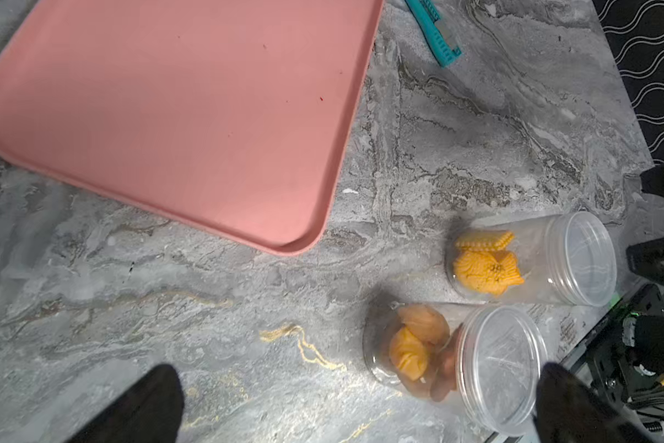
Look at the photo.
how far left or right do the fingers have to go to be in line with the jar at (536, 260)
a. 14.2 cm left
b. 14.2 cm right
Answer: b.
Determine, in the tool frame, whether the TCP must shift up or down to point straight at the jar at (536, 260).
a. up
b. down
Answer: b.
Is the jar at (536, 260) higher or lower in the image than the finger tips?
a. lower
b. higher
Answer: b.
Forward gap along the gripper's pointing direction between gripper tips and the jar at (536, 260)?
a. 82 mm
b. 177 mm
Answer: b.
